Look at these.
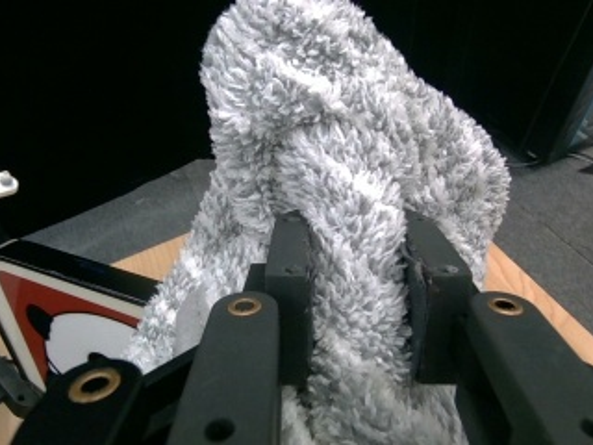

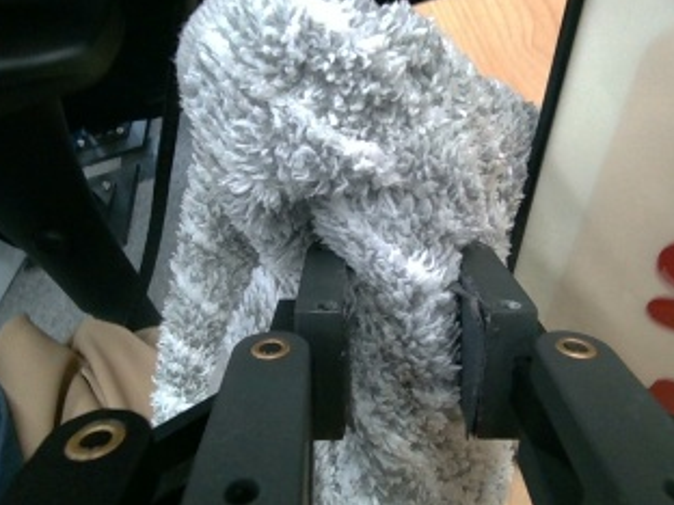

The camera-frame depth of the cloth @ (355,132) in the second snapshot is 9 centimetres.
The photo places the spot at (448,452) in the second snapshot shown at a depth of 9 centimetres.
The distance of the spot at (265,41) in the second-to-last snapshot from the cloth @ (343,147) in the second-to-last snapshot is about 3 centimetres.
